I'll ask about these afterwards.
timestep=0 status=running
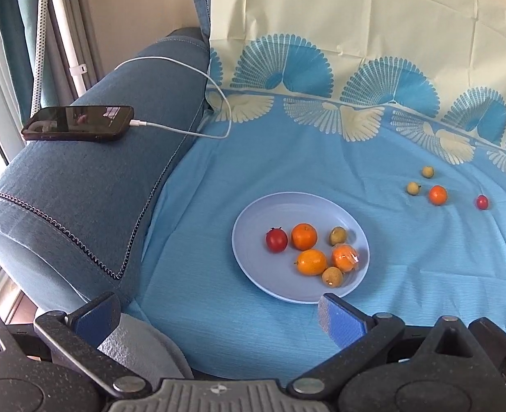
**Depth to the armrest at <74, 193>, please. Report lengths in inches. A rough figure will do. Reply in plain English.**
The distance between the lens and the armrest at <74, 193> is 12 inches.

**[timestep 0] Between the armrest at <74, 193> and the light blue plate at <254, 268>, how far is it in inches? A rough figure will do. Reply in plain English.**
The actual distance between the light blue plate at <254, 268> and the armrest at <74, 193> is close to 10 inches.

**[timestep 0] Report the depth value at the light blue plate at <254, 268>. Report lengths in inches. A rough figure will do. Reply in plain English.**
The light blue plate at <254, 268> is at a depth of 16 inches.

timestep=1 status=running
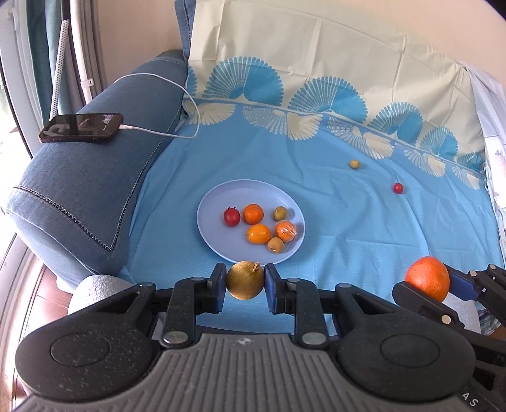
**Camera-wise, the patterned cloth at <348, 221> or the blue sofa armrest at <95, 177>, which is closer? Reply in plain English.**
In the comparison between the patterned cloth at <348, 221> and the blue sofa armrest at <95, 177>, the closer to the camera is the blue sofa armrest.

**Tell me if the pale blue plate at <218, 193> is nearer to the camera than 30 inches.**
yep

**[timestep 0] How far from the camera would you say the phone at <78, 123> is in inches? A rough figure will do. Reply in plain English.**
The depth at the phone at <78, 123> is 14 inches.

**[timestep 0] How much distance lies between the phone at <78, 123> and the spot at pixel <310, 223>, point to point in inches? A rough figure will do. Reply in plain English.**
The 3D distance between the phone at <78, 123> and the spot at pixel <310, 223> comes to 14 inches.

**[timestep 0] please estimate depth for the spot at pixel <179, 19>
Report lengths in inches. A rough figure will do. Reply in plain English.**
The camera sees the spot at pixel <179, 19> at a depth of 32 inches.

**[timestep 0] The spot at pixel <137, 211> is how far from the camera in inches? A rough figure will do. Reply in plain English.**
The depth at the spot at pixel <137, 211> is 16 inches.

